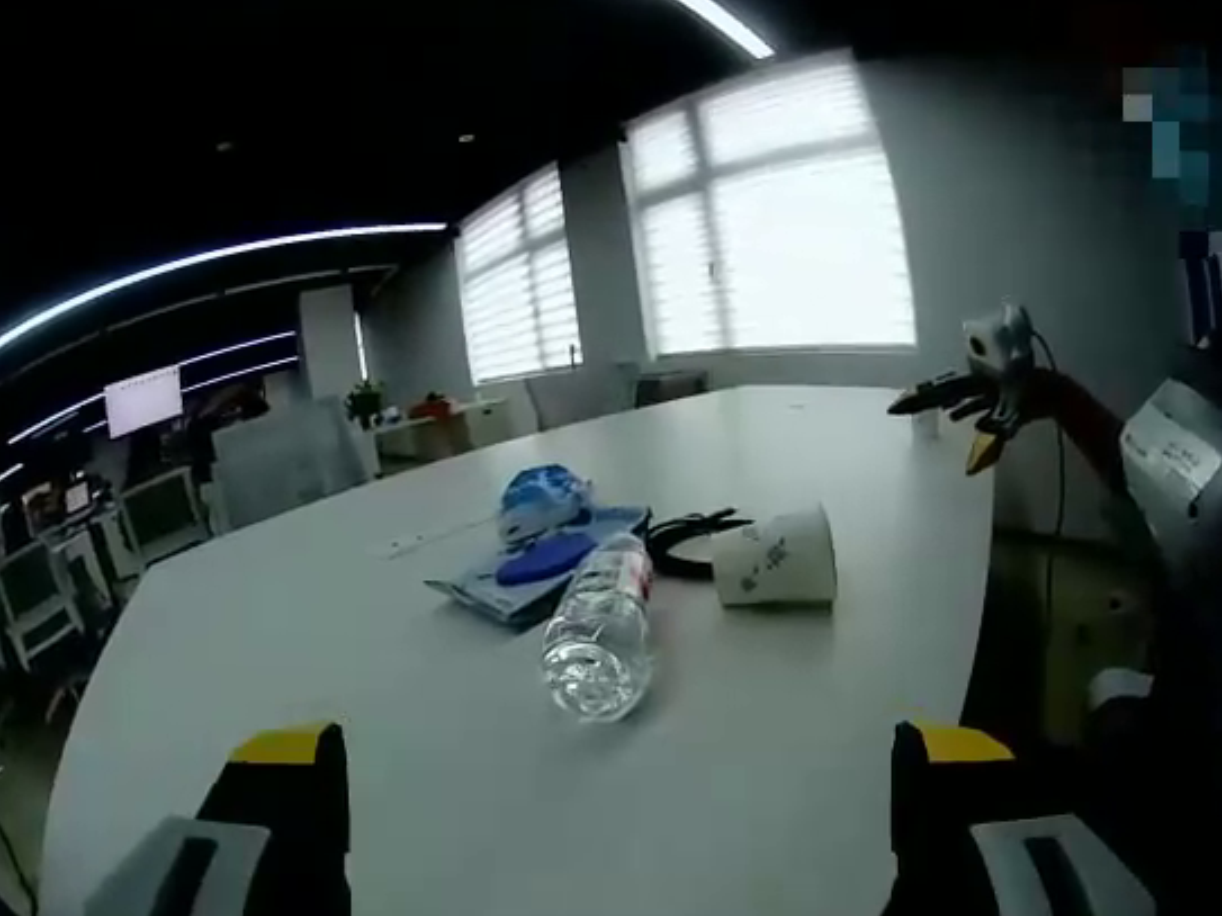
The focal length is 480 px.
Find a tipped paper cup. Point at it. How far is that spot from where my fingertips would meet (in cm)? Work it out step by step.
Where the fingertips would meet: at (620, 692), depth ≈ 12.4 cm
Tipped paper cup: at (775, 559), depth ≈ 31.0 cm
Ahead = object depth - fingertip depth = 31.0 - 12.4 = 18.6 cm
Right of the fingertips ≈ 10.0 cm
Down from the fingertips ≈ -1.7 cm
Straight-line distance = sqrt(ahead^2 + right^2 + down^2) = sqrt(18.6^2 + 10.0^2 + (-1.7)^2) = 21.2 cm
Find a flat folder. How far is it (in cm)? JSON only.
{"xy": [509, 581], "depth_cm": 40.2}
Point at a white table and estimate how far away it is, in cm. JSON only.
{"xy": [482, 838], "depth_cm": 17.9}
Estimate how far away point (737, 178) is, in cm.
226.0
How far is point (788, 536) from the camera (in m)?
0.310
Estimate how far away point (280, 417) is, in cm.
120.1
